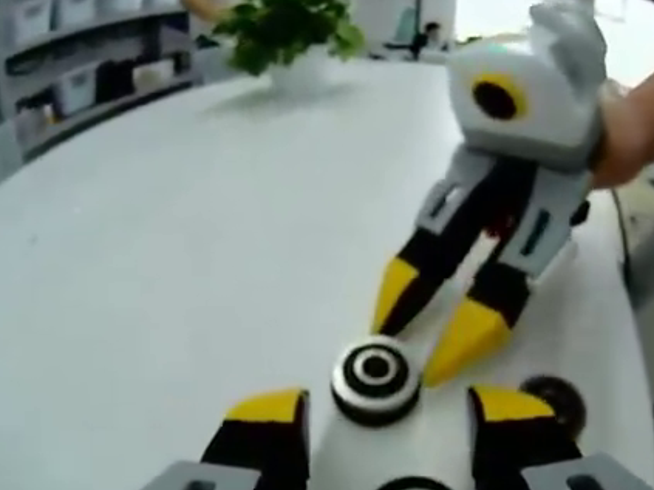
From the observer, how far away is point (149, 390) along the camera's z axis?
0.15 metres

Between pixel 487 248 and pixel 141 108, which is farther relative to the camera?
pixel 141 108

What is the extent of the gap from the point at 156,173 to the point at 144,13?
191.7 centimetres

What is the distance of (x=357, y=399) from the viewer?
0.429 ft

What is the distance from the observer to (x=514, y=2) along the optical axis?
120.72 inches

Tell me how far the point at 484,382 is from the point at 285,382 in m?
0.10

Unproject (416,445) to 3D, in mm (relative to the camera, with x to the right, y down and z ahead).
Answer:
(37, 92, 126)

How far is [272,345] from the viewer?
0.18 metres

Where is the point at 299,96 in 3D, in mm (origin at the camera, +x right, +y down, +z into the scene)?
(-75, -344, 715)

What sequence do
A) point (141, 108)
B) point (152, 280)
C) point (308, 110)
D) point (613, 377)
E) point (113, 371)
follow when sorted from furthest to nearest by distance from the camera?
point (141, 108) → point (308, 110) → point (152, 280) → point (113, 371) → point (613, 377)

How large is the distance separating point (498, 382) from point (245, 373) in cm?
13.5

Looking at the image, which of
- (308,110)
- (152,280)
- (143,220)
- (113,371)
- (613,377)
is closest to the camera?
(613,377)

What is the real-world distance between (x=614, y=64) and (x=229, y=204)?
5371 millimetres

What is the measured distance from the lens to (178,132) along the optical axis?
555mm

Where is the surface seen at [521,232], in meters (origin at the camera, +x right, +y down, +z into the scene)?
(0.089, -0.005, 0.133)

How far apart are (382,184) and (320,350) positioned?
20.3 centimetres

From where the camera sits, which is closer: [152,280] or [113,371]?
[113,371]

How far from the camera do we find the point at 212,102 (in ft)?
2.48

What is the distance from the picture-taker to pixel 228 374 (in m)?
0.16

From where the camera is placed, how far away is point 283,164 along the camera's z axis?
385mm

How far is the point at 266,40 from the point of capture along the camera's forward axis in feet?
1.99

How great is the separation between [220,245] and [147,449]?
168 millimetres

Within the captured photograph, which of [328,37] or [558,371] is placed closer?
[558,371]
